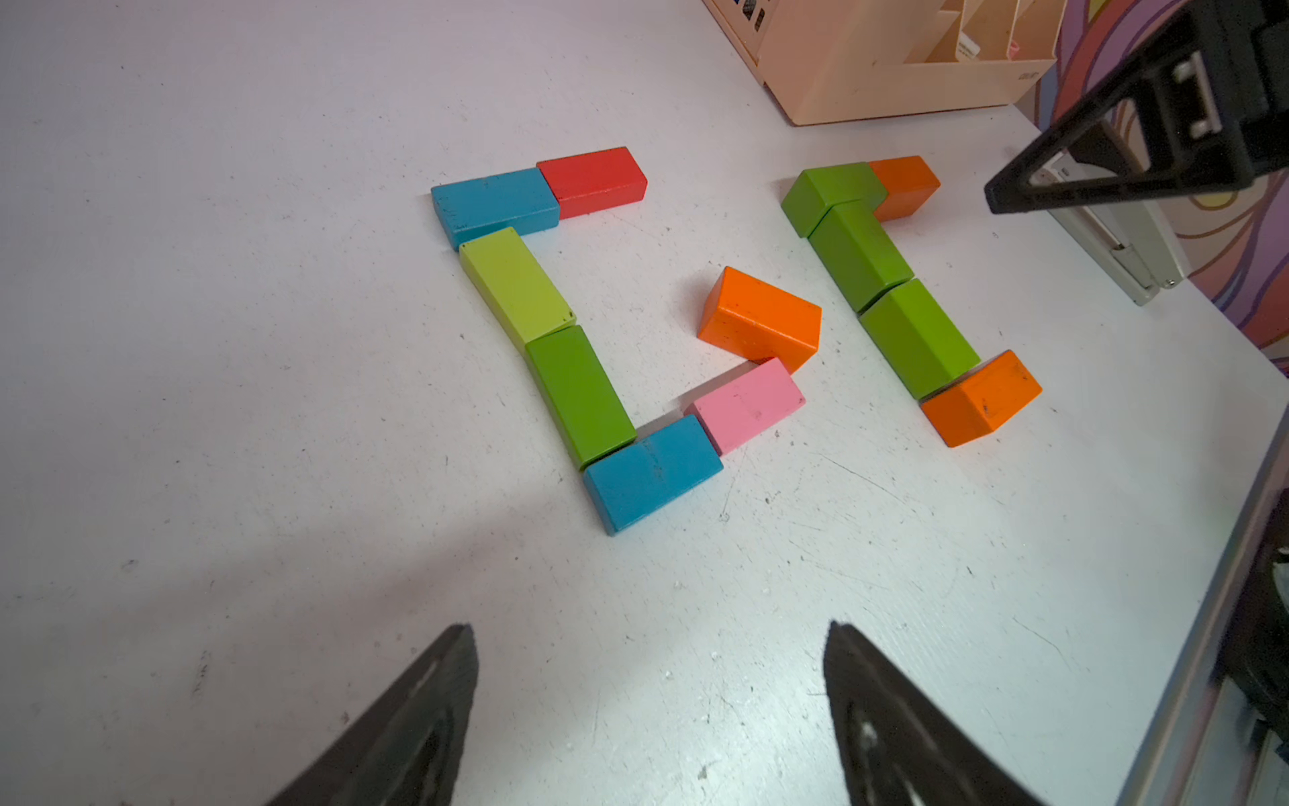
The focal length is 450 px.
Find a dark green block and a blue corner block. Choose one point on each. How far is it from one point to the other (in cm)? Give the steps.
Dark green block: pixel (597, 429), depth ≈ 20.4 cm
Blue corner block: pixel (642, 477), depth ≈ 19.9 cm
Gap in the image plane ≈ 2.8 cm
Depth gap = 20.4 − 19.9 = 0.5 cm
Distance = √(gap in the image plane² + depth gap²) = √(2.8² + 0.5²) = 2.8 cm
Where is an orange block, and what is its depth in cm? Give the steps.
Location: (758, 323)
Edge pixels: (707, 299), (818, 348)
Apparent size = √((818 − 707)² + (348 − 299)²) = 121 px
Physical size ≈ 6.3 cm
Depth = focal length × physical size ÷ apparent size = 450 × 6.3 ÷ 121 = 23.4 cm
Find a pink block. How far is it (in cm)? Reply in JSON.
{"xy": [758, 398], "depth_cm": 23.2}
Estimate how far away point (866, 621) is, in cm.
21.6
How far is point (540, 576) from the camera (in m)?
0.187
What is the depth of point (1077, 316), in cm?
36.5
